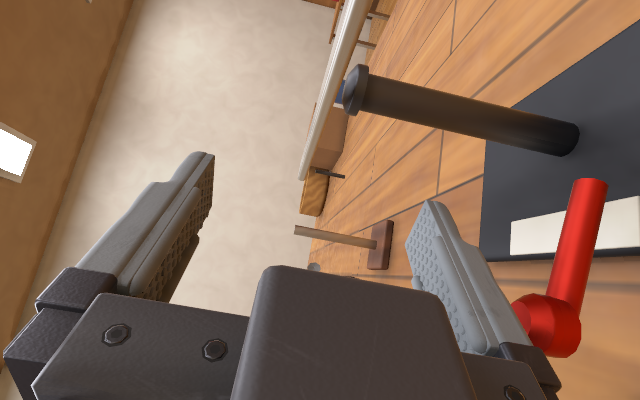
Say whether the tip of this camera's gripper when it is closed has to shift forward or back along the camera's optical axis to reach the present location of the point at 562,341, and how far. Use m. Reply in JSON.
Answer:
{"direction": "back", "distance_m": 0.040}

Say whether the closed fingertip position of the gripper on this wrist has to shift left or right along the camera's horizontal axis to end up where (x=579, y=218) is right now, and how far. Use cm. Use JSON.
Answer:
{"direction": "right", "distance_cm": 10.5}

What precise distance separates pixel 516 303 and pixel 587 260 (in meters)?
0.032

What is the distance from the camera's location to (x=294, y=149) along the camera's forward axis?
18.601 ft

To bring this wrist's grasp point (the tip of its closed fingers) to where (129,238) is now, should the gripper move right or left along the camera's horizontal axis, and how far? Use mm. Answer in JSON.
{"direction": "left", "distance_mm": 51}

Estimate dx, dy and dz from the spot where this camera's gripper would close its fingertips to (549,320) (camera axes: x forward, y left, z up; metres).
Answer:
(-0.039, -0.082, -0.041)

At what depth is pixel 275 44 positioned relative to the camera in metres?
6.016

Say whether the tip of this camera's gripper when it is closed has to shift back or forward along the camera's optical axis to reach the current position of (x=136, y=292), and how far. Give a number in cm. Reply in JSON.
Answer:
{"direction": "back", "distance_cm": 7.3}

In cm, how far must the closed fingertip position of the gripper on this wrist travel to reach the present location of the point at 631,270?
16.5

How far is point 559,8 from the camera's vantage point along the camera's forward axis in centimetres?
26.7

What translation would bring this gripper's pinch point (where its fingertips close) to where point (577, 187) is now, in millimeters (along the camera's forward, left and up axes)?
(-16, -109, 6)

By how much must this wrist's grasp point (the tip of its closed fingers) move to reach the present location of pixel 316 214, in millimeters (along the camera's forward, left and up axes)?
(1408, 15, -65)

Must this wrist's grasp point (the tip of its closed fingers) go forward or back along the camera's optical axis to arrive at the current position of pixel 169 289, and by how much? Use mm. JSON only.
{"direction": "back", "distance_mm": 46}

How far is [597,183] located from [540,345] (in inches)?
2.77

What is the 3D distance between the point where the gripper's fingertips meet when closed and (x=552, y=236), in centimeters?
15.6

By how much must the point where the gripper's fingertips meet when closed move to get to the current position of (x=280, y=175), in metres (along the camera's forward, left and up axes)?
(5.387, 0.641, 0.399)

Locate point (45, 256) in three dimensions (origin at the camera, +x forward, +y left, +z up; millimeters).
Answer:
(4823, 3880, -799)

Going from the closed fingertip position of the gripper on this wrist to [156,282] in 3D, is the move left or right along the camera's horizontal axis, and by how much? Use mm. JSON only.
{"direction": "left", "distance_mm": 48}

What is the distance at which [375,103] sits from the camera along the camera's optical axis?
199 millimetres
